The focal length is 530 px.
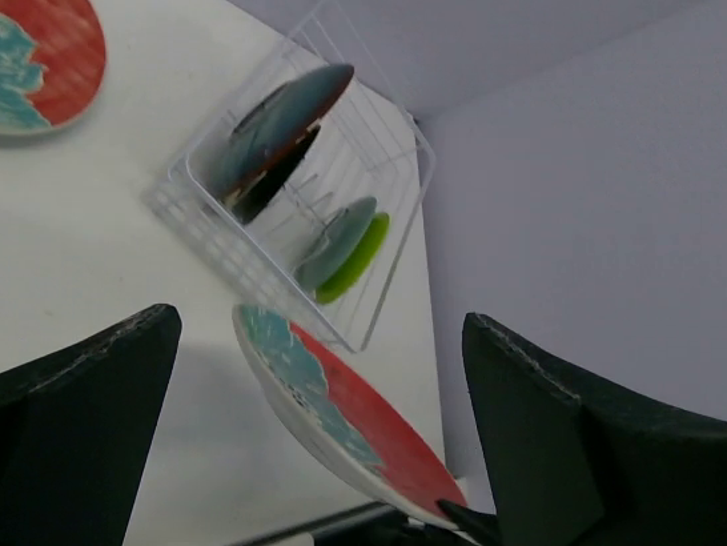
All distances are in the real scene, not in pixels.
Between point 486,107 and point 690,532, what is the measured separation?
1.034 meters

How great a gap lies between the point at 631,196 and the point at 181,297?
2.264 feet

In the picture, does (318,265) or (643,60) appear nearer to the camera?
(318,265)

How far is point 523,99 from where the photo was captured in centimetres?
96.4

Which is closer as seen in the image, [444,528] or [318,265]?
[444,528]

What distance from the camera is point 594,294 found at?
0.851 metres

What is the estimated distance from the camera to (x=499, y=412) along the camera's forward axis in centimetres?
11.5

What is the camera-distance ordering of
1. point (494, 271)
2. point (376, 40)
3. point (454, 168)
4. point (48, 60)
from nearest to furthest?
point (48, 60), point (376, 40), point (494, 271), point (454, 168)

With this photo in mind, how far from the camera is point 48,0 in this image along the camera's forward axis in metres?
0.480

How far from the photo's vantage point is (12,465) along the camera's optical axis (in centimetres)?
7.5

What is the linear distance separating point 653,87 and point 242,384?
762 millimetres

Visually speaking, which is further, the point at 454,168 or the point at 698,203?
the point at 454,168

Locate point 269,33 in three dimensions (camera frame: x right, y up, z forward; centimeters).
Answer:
(-14.0, 35.6, 76.3)

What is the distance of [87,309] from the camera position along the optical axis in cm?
48.7

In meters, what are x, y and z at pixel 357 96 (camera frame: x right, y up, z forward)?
(-0.011, 0.311, 0.914)

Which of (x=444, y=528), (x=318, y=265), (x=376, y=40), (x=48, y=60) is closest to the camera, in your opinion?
(x=444, y=528)

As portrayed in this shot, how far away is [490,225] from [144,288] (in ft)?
2.121

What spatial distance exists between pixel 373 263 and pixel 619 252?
0.387 m

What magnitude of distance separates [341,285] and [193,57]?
1.122 feet

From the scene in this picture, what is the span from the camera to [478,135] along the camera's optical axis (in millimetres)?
1015

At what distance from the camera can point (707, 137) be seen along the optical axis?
775mm

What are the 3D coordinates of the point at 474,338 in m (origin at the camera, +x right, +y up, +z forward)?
(0.028, -0.017, 0.136)

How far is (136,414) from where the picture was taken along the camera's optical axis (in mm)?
120
